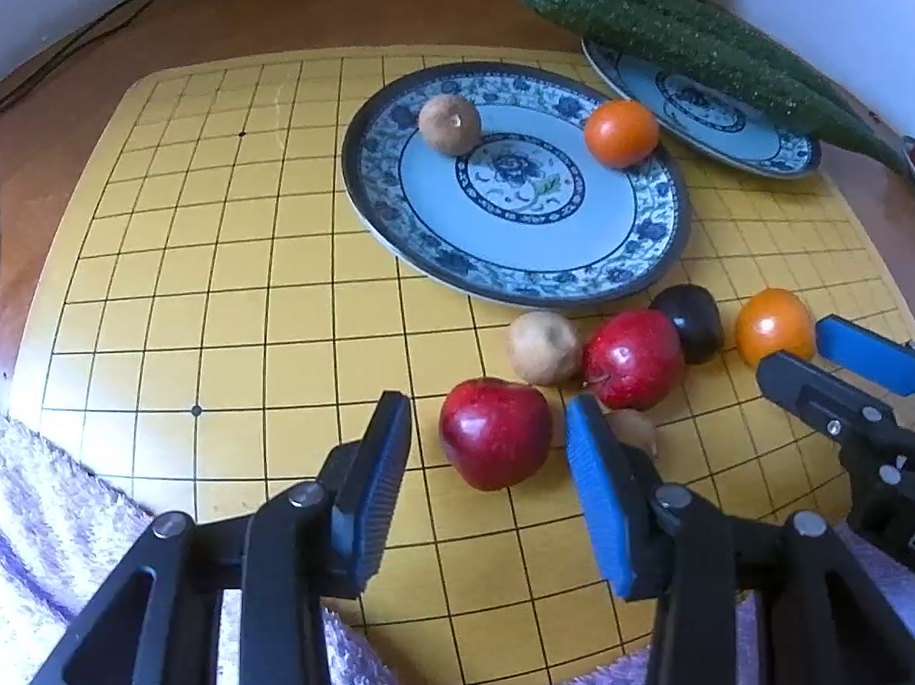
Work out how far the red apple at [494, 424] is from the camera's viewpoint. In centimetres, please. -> 11.1 centimetres
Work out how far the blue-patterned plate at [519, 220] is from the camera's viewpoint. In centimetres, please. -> 18.2 centimetres
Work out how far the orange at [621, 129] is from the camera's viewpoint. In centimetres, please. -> 18.8 centimetres
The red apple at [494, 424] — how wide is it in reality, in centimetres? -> 2.9 centimetres
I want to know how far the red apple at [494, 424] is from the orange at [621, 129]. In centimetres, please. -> 13.9 centimetres
